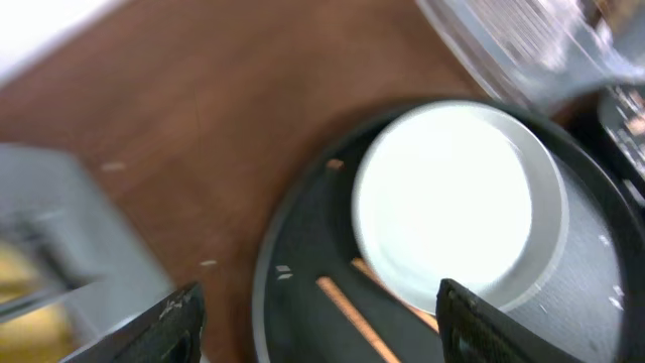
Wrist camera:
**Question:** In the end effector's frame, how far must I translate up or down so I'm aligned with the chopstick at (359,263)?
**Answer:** down 12.6cm

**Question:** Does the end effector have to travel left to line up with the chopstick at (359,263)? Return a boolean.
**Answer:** false

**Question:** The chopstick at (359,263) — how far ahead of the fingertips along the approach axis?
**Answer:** 16.6cm

